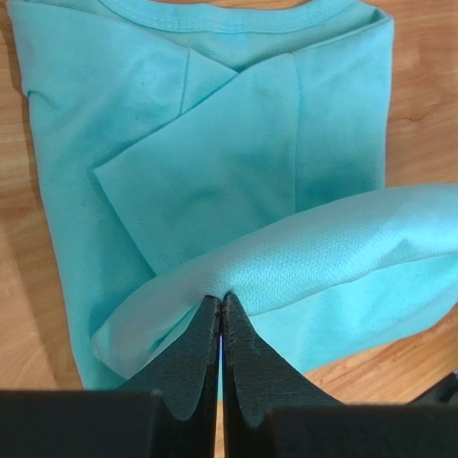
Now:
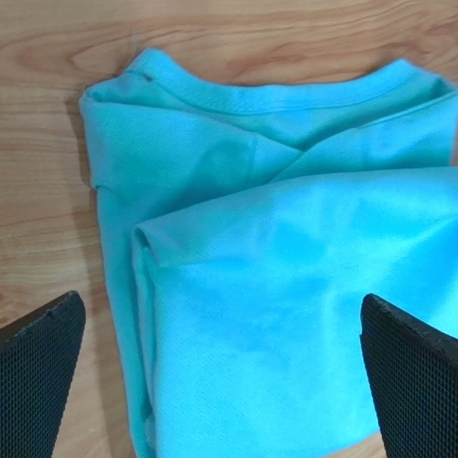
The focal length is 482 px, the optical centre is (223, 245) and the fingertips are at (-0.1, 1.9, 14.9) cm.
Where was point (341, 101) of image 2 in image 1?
[276, 28]
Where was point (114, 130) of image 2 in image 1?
[43, 32]
